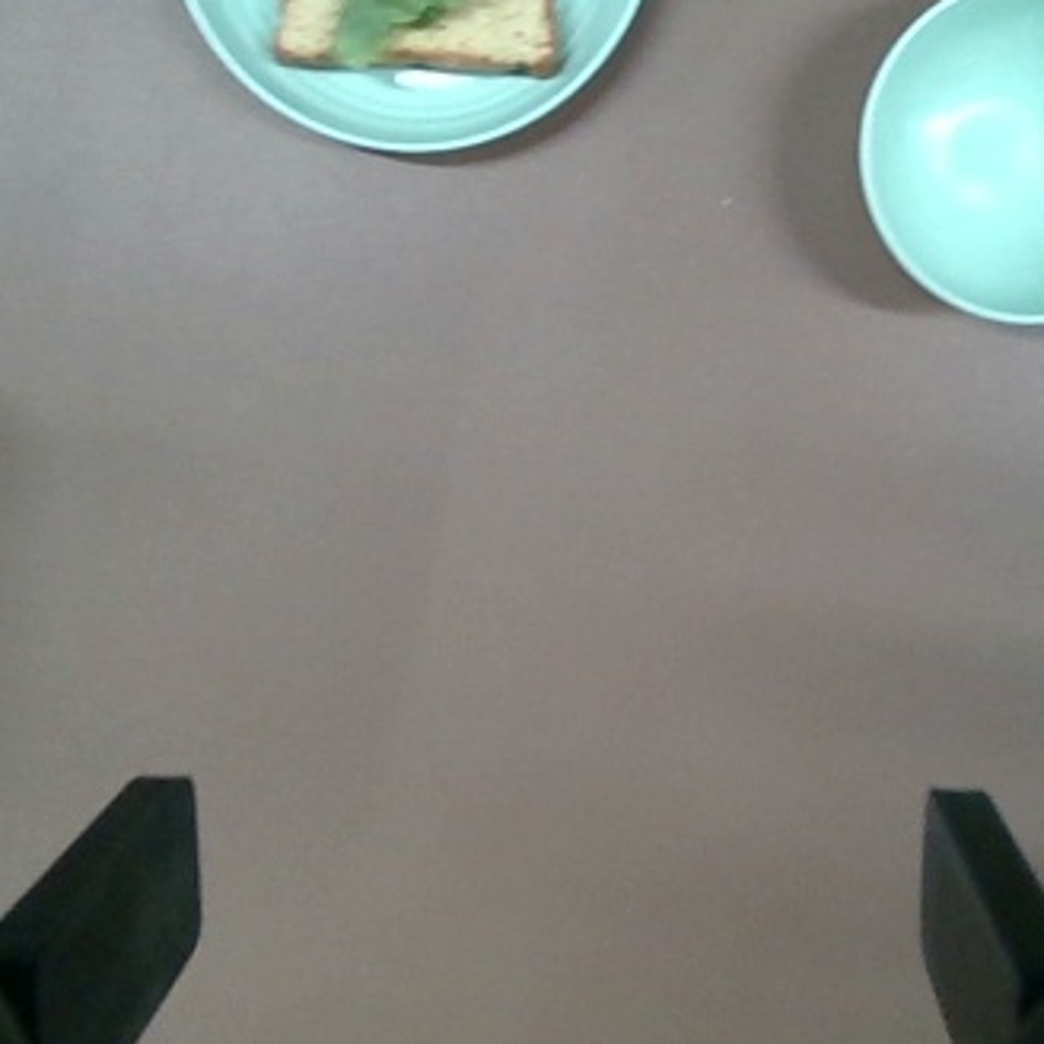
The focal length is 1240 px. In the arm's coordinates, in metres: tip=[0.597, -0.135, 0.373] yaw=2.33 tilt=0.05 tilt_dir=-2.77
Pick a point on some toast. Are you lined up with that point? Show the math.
Toast: at (507, 27)
Going straight down, the gripper lands at: (603, 495)
Offset right in the picture: about -0.035 m
Offset up in the picture: about 0.196 m
Picture right, in the arm's axes = (cos(yaw), sin(yaw)) = (cos(2.33), sin(2.33)) = (-0.688, 0.725)
Picture up, in the arm's axes = (-sin(yaw), cos(yaw)) = (-0.725, -0.688)
Move = offset right * picture right + offset up * picture up = -0.035 * (-0.688, 0.725) + 0.196 * (-0.725, -0.688) = (-0.118, -0.160) m
New position = tip + move = (0.597, -0.135) + (-0.118, -0.160) = (0.479, -0.295) m
Length of the move = sqrt((-0.118)^2 + (-0.160)^2) = 0.199 m
Lined up (within 0.02 m)? 0.199 >= 0.02, so no
